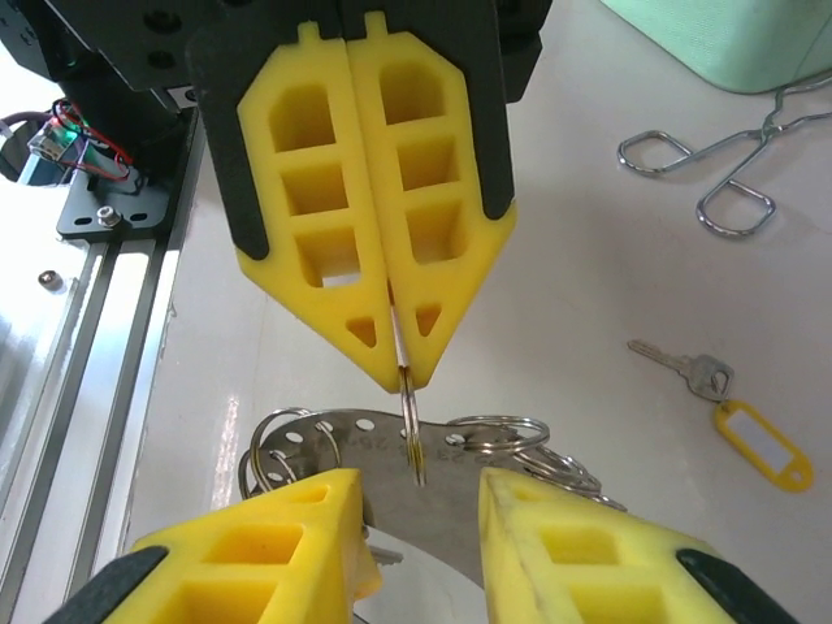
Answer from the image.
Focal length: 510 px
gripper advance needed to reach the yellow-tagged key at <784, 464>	0.111 meters
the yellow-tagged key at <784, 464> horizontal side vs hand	right
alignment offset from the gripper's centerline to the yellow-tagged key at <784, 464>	right by 0.170 meters / down by 0.097 meters
